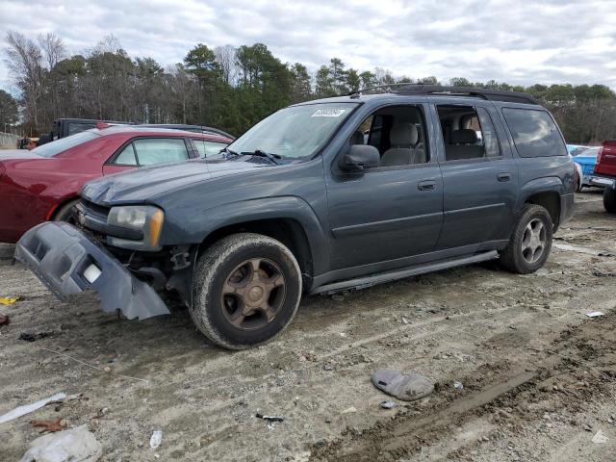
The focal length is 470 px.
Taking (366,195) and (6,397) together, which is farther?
(366,195)

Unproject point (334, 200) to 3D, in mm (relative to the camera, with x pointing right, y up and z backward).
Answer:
(204, 233, -3643)

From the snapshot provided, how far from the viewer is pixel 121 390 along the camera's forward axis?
113 inches

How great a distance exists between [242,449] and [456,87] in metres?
4.12

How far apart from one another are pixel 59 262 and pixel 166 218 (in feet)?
2.69

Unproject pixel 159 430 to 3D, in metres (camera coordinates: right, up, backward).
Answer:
(-0.79, -1.06, -2.50)

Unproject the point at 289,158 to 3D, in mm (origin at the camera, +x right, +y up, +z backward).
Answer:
(-150, 582, -3793)

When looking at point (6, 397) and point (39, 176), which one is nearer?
point (6, 397)

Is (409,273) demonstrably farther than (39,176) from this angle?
No

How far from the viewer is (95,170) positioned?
18.2 ft

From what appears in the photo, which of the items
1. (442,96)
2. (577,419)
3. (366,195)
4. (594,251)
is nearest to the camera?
(577,419)

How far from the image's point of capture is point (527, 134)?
520cm

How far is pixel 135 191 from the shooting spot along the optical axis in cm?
325

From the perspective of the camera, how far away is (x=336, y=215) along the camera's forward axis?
12.0 ft

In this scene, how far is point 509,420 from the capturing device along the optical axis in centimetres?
265

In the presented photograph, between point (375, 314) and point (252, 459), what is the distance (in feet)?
6.89

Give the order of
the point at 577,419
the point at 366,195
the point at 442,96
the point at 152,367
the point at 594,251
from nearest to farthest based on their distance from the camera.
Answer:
the point at 577,419, the point at 152,367, the point at 366,195, the point at 442,96, the point at 594,251

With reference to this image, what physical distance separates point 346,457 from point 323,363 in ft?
3.17

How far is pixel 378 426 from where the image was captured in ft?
8.42

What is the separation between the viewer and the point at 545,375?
314 cm

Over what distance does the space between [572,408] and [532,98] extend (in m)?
3.90

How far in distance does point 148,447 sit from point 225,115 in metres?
57.2

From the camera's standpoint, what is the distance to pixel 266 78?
70.2 m
